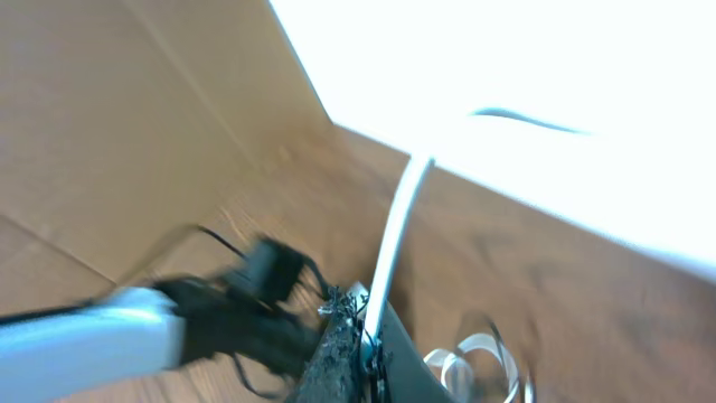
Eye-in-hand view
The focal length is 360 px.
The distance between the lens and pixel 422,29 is 48 centimeters.
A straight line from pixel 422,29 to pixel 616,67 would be 24 centimeters long.
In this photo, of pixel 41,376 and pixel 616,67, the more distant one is pixel 616,67.
